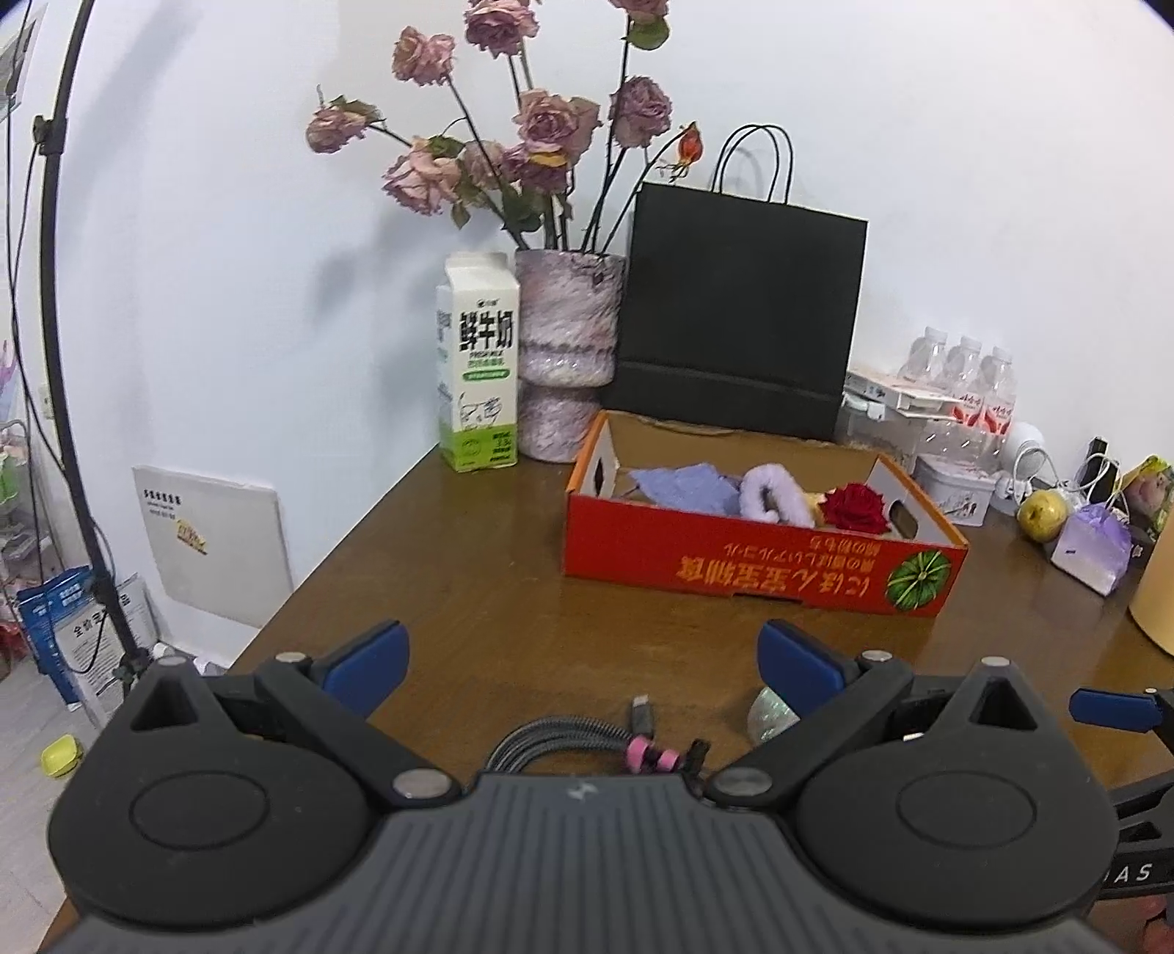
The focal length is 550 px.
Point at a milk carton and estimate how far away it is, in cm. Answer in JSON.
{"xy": [478, 375], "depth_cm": 54.6}
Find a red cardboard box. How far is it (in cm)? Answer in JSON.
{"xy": [764, 566], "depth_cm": 38.6}
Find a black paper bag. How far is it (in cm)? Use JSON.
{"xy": [742, 323], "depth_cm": 54.5}
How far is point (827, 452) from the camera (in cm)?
56.5
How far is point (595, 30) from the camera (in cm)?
51.2
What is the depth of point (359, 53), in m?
0.539
